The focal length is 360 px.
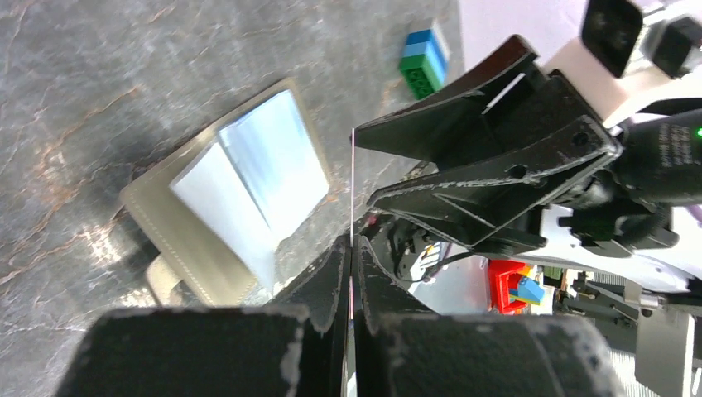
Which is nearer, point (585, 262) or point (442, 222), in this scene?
point (442, 222)

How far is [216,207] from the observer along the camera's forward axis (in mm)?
225

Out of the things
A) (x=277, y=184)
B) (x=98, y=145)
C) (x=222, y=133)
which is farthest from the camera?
(x=277, y=184)

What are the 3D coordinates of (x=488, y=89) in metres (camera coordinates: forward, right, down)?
(0.219, 0.080, -0.068)

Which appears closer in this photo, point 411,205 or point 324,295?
point 324,295

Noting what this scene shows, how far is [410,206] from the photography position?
0.691ft

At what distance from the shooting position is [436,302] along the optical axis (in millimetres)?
583

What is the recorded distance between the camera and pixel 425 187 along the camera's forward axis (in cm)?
20.1

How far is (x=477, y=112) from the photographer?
23.3cm

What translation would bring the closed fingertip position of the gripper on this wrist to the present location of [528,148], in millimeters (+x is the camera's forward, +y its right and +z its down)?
(43, 94, -46)

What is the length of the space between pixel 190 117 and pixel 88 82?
2.13 inches

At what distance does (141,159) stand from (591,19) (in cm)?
26.0

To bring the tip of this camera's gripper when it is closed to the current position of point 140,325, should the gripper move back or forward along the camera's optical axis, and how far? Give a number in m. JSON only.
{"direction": "back", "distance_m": 0.117}

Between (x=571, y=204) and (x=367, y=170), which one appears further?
(x=367, y=170)

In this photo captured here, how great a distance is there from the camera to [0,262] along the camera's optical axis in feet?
0.501

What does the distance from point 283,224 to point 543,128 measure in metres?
0.189

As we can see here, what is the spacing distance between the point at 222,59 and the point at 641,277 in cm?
52.4

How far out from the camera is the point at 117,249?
0.622 feet

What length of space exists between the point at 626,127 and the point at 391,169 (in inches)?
9.56

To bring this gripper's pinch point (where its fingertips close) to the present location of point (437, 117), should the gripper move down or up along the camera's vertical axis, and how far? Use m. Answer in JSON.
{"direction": "up", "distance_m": 0.071}

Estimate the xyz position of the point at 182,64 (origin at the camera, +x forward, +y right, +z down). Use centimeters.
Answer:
(21.4, -10.5, -8.2)

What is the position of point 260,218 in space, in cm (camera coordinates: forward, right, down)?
(25.6, -6.9, 1.3)

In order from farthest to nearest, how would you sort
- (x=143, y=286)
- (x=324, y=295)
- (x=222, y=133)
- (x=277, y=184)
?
(x=277, y=184)
(x=222, y=133)
(x=143, y=286)
(x=324, y=295)

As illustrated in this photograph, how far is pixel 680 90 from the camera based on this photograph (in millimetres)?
185

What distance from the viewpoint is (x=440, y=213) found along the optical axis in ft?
0.743

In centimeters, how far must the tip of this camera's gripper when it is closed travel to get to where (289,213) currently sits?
14.1

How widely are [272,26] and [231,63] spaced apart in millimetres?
53
